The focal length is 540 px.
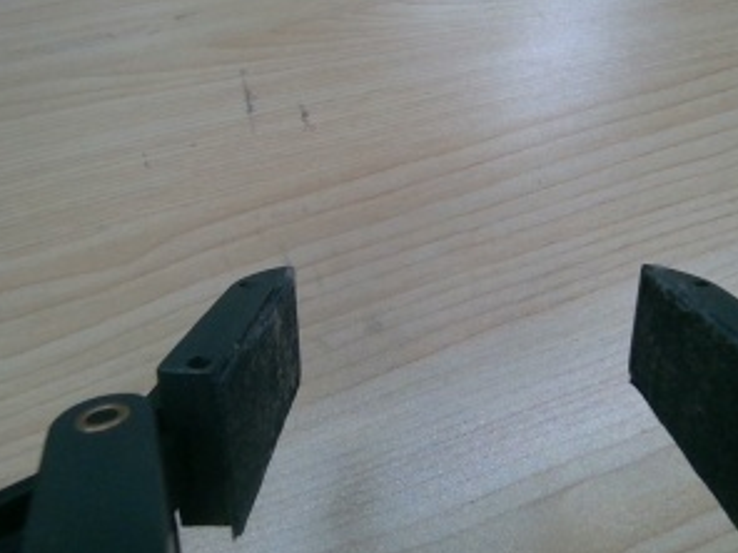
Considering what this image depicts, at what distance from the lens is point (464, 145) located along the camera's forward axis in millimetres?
205

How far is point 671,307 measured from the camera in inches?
3.37

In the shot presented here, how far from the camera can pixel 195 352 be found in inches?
2.91

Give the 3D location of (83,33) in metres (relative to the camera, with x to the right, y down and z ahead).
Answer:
(-0.134, -0.115, 0.263)

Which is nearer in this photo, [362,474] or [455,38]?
[362,474]

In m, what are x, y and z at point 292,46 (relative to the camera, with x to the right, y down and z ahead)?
(-0.034, -0.105, 0.247)

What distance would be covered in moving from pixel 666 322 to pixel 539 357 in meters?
0.071

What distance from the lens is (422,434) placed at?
147 millimetres

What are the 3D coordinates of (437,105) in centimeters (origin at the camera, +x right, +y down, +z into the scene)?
(2.8, -7.0, 21.8)

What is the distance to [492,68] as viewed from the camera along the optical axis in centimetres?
22.9

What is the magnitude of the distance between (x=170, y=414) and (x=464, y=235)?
130 millimetres

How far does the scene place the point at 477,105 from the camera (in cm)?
21.6

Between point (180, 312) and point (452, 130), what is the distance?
0.120 metres

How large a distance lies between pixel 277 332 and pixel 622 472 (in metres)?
0.102

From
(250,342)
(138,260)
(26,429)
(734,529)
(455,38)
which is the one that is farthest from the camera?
(455,38)

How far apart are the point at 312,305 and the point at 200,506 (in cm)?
10.2

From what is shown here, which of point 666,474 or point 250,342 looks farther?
point 666,474

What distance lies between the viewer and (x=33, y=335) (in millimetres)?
175

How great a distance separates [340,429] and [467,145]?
116 mm

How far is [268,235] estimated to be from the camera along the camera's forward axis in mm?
189

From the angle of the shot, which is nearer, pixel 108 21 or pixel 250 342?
pixel 250 342

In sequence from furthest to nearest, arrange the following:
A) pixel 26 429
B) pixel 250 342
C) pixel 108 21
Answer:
1. pixel 108 21
2. pixel 26 429
3. pixel 250 342

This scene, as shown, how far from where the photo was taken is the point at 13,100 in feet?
0.787
